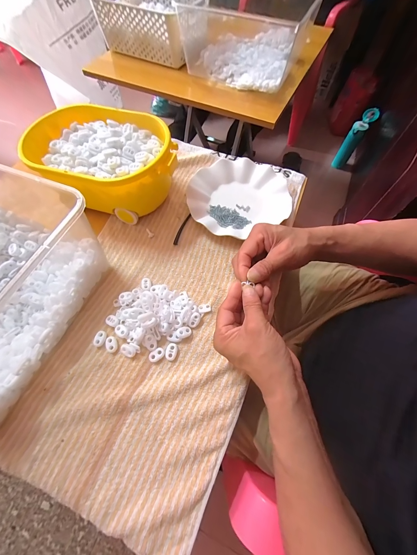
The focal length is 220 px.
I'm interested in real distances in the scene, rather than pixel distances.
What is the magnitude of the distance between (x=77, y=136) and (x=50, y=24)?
0.938 m

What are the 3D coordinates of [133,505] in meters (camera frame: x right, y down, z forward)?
(-0.082, 0.250, 0.242)

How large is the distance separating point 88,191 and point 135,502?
40.6cm

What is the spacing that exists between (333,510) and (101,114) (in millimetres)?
608

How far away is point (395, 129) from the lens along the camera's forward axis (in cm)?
96.3

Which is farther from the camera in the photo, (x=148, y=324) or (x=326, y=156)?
(x=326, y=156)

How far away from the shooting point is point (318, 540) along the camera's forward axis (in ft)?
0.619

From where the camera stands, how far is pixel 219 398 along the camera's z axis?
0.285 m

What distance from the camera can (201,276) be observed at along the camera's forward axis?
35.8 cm

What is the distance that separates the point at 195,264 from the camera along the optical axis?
370 millimetres

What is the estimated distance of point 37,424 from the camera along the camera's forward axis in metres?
0.277

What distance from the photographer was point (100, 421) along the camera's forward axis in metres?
0.276

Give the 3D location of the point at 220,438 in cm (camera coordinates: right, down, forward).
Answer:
(1.5, 19.4, 26.6)

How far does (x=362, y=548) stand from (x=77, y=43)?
1.526 meters

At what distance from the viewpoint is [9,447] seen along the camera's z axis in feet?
0.880

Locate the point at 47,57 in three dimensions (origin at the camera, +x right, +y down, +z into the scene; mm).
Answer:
(-640, -877, 881)

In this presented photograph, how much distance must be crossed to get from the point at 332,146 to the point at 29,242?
1.595m

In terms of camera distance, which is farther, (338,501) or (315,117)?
(315,117)

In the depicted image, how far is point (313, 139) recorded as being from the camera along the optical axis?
1294mm

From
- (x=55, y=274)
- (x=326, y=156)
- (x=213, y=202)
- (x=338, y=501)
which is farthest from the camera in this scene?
(x=326, y=156)

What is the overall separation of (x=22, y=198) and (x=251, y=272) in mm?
380

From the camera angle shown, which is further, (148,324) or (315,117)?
(315,117)

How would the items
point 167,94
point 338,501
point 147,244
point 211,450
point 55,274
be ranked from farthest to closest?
point 167,94 → point 147,244 → point 55,274 → point 211,450 → point 338,501
